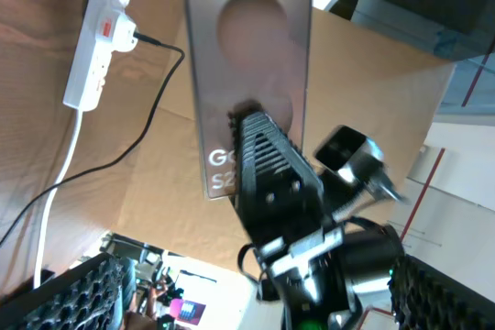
[request] Give the sideways, vertical and forward/back distances from the fingertips to the white adaptor. Round it.
[reply] Left 20cm, up 6cm, forward 36cm.
